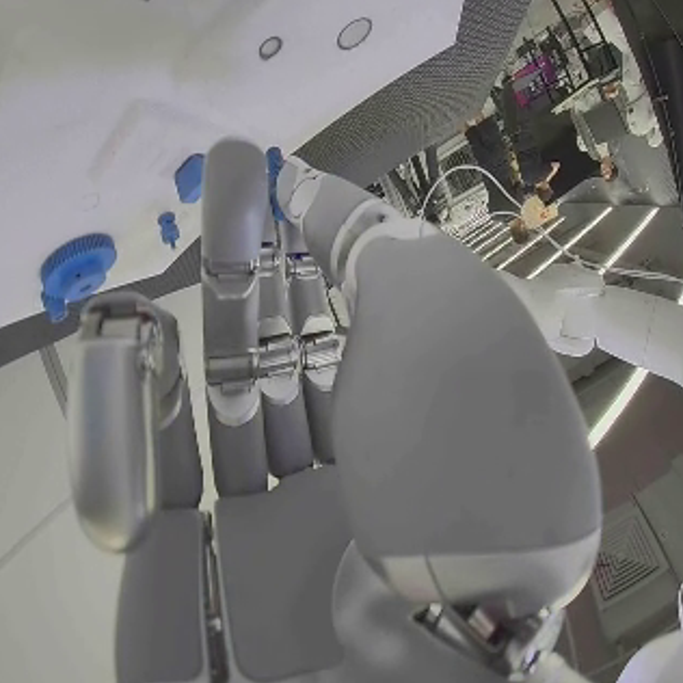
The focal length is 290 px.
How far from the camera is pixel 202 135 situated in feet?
0.475

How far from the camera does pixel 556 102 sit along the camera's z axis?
67.34 inches

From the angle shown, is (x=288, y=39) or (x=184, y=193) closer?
(x=288, y=39)

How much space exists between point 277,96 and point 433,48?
140mm

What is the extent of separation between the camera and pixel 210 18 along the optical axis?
0.076 metres

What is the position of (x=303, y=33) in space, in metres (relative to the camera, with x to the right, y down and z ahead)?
(-0.022, -0.121, 0.110)

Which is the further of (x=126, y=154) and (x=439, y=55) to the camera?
(x=439, y=55)

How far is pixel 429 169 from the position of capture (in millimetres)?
684

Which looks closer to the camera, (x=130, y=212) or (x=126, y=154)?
(x=126, y=154)

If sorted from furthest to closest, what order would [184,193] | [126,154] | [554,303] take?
1. [554,303]
2. [184,193]
3. [126,154]

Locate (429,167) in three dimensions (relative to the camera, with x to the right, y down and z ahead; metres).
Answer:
(0.229, -0.363, 0.680)

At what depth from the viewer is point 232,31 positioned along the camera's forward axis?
8.8 centimetres

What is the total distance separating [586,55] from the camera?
129.4cm

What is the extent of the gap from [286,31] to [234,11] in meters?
0.034

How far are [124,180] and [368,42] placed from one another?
16.6 centimetres

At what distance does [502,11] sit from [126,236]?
1.178 feet

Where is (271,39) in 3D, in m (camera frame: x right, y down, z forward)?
(-0.036, -0.112, 0.104)

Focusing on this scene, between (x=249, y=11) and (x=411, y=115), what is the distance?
304mm

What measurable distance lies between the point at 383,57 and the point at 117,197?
0.199m

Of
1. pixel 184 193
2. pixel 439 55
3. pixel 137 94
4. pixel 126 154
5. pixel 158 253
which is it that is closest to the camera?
pixel 137 94

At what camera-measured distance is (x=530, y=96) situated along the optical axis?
1.800 meters

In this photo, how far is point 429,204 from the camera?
2.338ft

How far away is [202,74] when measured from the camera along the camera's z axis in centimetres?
10.3
